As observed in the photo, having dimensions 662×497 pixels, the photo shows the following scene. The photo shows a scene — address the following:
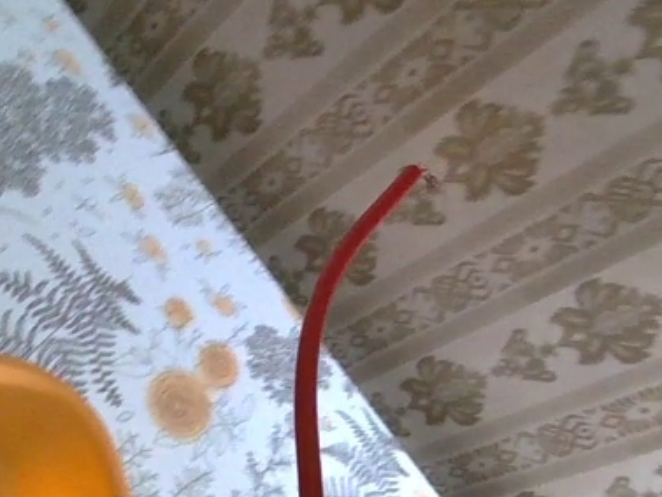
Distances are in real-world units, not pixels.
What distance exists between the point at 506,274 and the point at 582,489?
0.613 ft

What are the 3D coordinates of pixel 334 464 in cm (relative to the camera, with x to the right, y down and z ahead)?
(0.2, 14.0, 43.4)

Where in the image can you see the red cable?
[308, 374]

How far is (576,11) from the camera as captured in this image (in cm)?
39.9

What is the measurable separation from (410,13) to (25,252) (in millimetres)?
266

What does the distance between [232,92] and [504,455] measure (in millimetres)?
348

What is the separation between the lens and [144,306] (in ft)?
1.26

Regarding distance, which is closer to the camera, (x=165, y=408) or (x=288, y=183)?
(x=165, y=408)

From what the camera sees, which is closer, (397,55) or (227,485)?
(227,485)

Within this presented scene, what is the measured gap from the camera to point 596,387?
48.2cm

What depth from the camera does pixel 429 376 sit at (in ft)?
1.75

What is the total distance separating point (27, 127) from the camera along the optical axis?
382 millimetres

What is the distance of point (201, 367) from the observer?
0.39 metres

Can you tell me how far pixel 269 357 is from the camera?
0.44m

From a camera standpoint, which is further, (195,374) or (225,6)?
(225,6)

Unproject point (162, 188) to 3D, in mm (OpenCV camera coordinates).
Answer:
(-108, -38, 439)

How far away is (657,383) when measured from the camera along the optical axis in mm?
463

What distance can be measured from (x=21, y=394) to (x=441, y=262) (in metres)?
0.32
